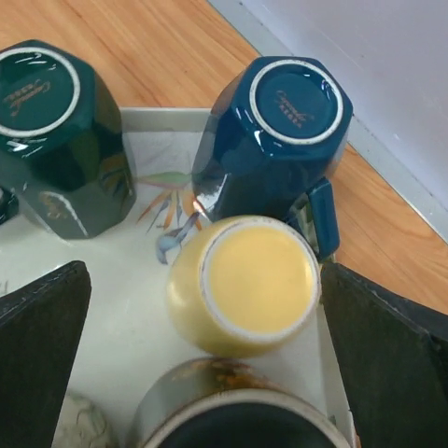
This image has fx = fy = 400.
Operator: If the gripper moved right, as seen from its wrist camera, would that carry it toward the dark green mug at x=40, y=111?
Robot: no
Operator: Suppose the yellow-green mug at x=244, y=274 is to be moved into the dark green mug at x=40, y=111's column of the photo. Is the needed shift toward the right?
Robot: no
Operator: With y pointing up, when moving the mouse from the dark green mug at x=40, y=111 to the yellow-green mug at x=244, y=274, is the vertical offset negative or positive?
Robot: negative
